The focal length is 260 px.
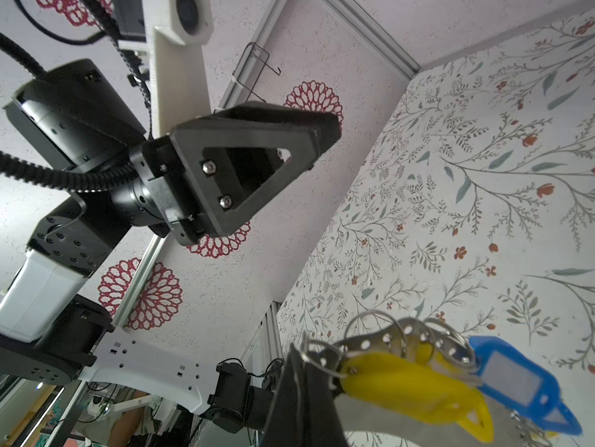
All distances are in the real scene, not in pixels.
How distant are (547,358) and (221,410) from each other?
0.445 metres

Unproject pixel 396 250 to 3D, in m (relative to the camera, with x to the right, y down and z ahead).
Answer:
(0.164, 0.042, 0.432)

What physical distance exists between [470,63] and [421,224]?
31.4 cm

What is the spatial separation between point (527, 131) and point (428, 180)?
14.3 centimetres

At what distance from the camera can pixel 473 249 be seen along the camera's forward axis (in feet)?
1.024

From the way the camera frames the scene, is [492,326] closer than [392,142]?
Yes

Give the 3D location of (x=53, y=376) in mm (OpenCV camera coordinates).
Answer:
(-309, 181, 347)

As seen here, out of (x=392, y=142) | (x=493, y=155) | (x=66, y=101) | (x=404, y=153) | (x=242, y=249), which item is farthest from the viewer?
(x=242, y=249)

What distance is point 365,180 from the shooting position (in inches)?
24.86

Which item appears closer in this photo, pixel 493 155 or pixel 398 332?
pixel 398 332

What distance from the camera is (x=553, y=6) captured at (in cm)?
36.9

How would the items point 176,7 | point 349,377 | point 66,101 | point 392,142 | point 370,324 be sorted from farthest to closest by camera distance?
point 392,142 > point 370,324 > point 66,101 > point 176,7 > point 349,377

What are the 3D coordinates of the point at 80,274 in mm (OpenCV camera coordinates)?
(-199, 44, 248)

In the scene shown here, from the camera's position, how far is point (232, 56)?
622 mm

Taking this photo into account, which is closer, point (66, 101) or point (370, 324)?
point (66, 101)

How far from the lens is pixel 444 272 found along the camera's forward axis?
335mm

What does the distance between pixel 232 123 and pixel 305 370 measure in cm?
10.7

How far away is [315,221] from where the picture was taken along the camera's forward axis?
77.6 centimetres

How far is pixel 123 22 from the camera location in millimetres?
148

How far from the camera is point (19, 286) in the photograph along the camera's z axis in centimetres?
26.3

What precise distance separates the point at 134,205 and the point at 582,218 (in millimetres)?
384

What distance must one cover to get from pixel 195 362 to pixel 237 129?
44.9 cm

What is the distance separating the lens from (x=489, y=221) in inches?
12.20
